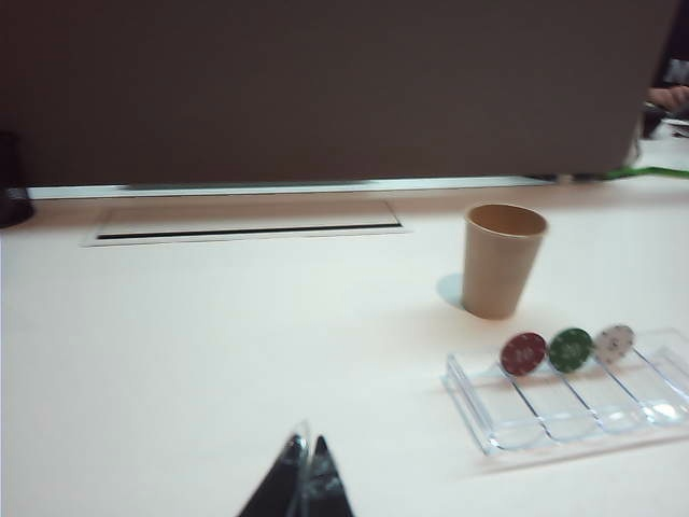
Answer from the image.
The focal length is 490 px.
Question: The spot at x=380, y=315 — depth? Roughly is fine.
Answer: ~457 mm

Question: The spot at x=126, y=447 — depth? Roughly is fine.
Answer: ~316 mm

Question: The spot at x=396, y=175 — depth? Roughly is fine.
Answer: ~733 mm

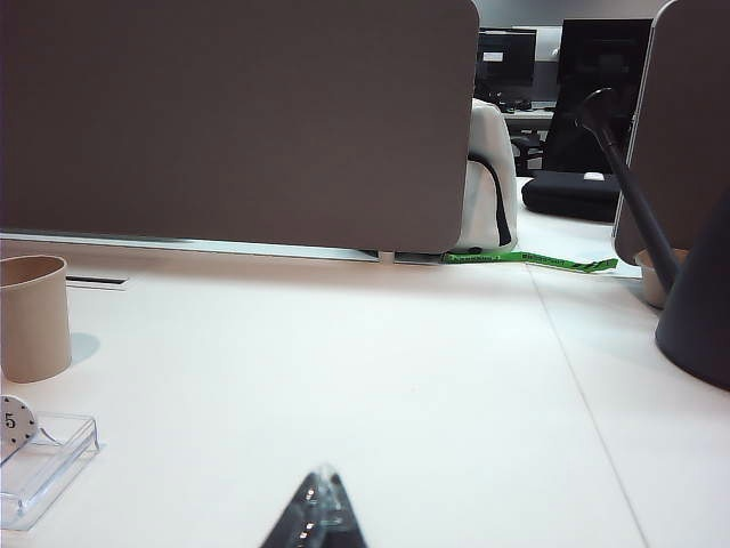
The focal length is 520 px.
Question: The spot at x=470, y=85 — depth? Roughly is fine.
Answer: ~626 mm

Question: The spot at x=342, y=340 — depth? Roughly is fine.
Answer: ~526 mm

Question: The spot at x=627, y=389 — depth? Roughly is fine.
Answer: ~454 mm

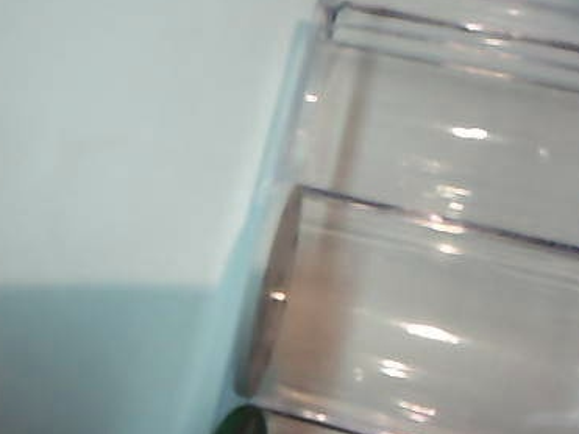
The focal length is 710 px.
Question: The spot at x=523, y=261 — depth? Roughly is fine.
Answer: ~148 mm

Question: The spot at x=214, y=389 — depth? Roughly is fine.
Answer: ~141 mm

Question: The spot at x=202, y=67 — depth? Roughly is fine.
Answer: ~156 mm

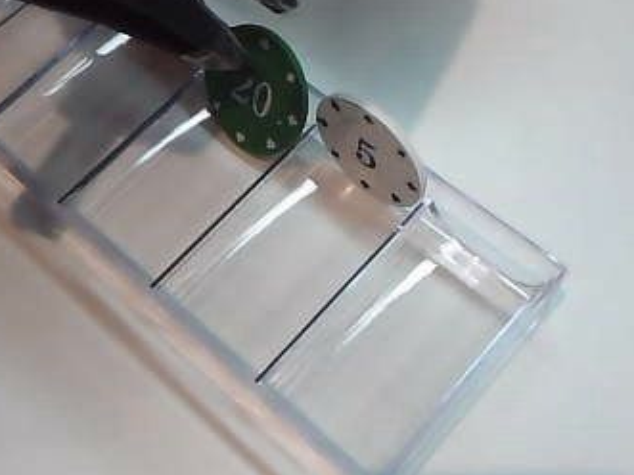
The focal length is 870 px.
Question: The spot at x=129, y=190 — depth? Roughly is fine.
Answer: ~267 mm

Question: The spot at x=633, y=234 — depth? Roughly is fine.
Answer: ~247 mm

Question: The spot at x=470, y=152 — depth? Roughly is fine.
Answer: ~262 mm

